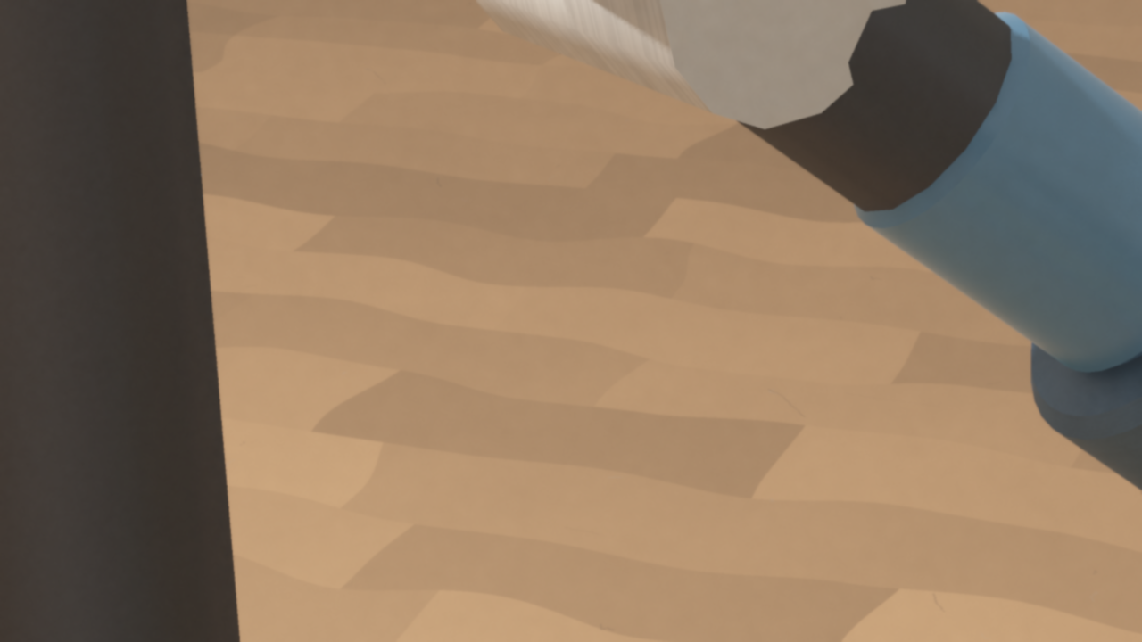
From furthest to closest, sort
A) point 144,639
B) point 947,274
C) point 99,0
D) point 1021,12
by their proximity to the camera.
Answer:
1. point 1021,12
2. point 947,274
3. point 144,639
4. point 99,0

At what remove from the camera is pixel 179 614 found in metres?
0.427

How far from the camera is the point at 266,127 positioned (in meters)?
1.430

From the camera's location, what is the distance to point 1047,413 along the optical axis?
2.162 feet

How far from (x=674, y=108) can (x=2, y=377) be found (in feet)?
3.459

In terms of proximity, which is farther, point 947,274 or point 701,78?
point 947,274

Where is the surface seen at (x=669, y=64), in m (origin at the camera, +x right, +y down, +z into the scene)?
(0.019, -0.050, 0.567)

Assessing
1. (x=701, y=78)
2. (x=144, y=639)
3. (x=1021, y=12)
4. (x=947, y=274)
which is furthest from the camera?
(x=1021, y=12)

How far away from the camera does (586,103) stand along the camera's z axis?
1453 mm

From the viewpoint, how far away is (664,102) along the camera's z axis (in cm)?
145.1

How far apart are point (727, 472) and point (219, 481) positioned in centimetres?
64.1

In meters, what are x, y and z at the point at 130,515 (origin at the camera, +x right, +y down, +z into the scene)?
(-0.062, 0.028, 0.415)

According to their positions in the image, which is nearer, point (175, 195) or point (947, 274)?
point (175, 195)

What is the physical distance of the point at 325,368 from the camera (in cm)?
115.8

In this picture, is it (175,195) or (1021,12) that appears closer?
(175,195)

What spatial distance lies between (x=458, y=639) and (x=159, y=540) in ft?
1.761

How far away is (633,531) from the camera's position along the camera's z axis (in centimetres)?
102.1

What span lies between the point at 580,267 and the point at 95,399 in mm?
847

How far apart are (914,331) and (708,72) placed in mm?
619

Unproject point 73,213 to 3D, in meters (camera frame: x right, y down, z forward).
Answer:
(-0.067, -0.015, 0.396)

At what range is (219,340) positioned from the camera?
1187 mm

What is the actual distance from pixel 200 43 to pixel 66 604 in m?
1.167

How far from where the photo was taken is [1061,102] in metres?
0.612
